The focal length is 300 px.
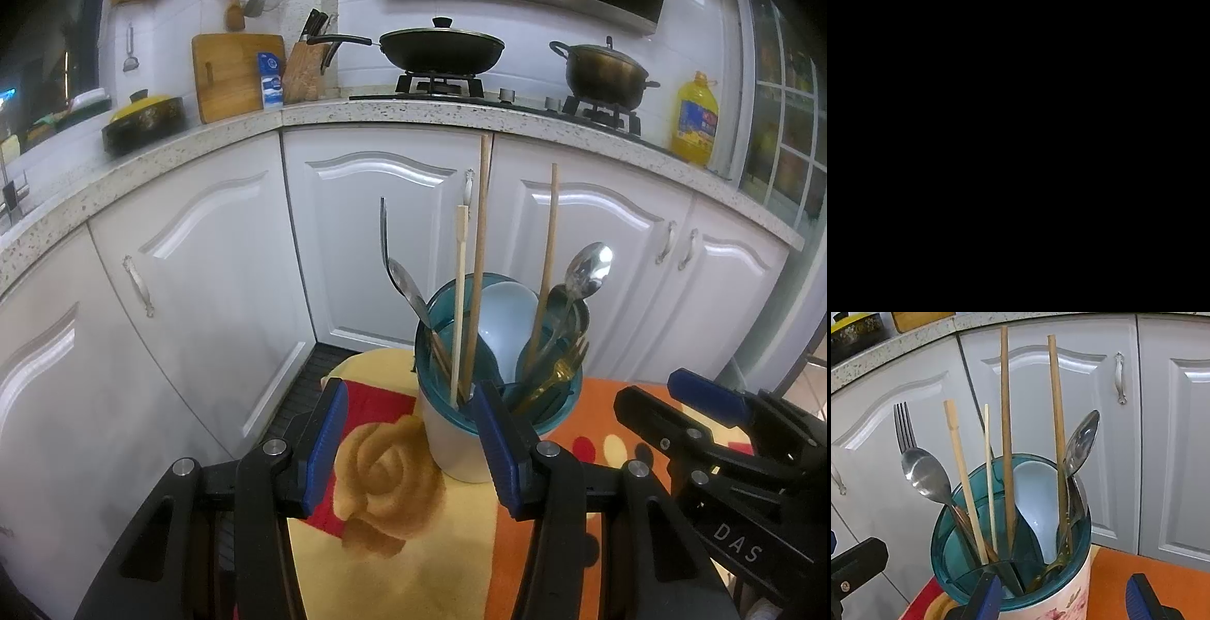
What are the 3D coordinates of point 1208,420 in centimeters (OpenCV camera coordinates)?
(35.2, -9.7, 49.6)

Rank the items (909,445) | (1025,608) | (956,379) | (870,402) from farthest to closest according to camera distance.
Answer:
1. (956,379)
2. (870,402)
3. (909,445)
4. (1025,608)

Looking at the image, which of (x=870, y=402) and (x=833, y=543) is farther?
(x=870, y=402)

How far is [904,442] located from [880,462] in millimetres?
449

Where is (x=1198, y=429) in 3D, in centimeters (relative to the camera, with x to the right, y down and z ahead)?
(34.2, -8.0, 52.0)

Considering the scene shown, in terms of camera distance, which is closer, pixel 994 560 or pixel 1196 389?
pixel 994 560

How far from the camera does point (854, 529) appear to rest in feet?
1.90

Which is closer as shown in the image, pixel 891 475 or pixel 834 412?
pixel 834 412

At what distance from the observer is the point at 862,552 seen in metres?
0.13

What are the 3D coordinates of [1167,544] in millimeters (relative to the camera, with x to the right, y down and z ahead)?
(395, 207, 732)

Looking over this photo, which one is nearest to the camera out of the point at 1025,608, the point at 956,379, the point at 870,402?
the point at 1025,608

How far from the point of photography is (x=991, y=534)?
0.839 feet

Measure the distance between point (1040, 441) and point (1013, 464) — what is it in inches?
21.38

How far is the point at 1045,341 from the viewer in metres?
0.61

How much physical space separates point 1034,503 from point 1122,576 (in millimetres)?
133

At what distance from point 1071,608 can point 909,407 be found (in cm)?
60.2

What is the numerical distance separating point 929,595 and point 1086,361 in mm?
506

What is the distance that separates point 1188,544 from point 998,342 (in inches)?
27.41

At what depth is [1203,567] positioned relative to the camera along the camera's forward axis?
2.258 ft

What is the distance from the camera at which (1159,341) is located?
1.559ft

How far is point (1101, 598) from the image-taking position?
0.27 meters

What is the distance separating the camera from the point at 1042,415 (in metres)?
0.73

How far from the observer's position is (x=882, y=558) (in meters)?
0.15
